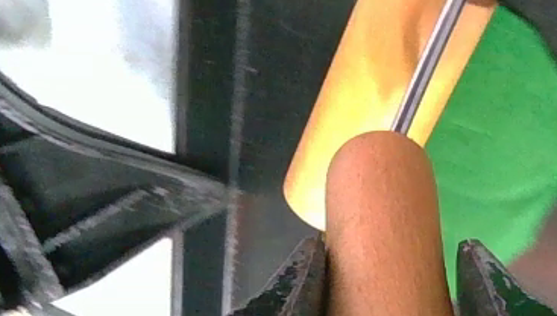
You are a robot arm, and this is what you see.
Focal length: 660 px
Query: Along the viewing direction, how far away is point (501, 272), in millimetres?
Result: 115 millimetres.
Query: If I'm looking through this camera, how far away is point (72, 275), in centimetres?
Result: 27.8 centimetres.
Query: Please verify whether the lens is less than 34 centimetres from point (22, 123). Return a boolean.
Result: True
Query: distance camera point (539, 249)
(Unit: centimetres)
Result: 22.0 centimetres.
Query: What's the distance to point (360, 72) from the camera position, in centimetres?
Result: 19.7 centimetres.
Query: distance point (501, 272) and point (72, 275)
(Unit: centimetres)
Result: 20.5 centimetres.
